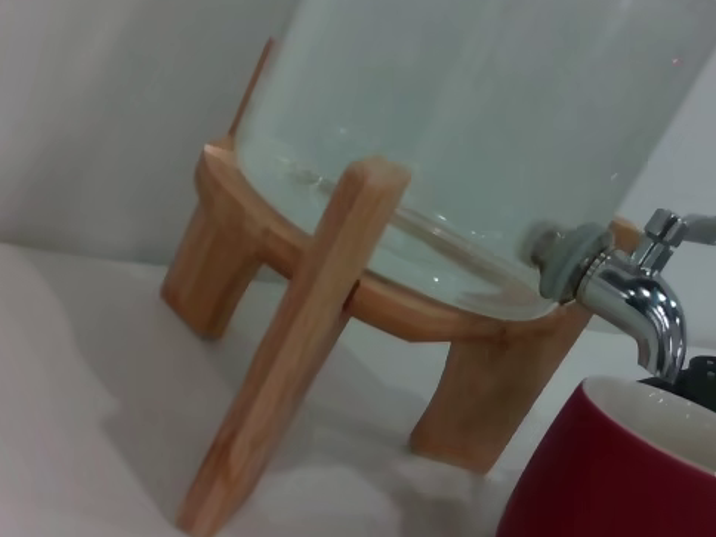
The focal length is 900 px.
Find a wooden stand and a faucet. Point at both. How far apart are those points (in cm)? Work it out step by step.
Wooden stand: at (500, 364), depth ~ 37.6 cm
Faucet: at (622, 287), depth ~ 29.8 cm
Difference across the image ~ 4.2 cm
Depth difference = 37.6 - 29.8 = 7.8 cm
Distance = sqrt(difference across the image**2 + depth difference**2) = sqrt(4.2**2 + 7.8**2) = 8.9 cm
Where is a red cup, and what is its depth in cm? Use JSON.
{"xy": [645, 524], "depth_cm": 26.2}
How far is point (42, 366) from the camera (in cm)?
33.6
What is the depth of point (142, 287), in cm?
42.9
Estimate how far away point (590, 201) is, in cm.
31.3
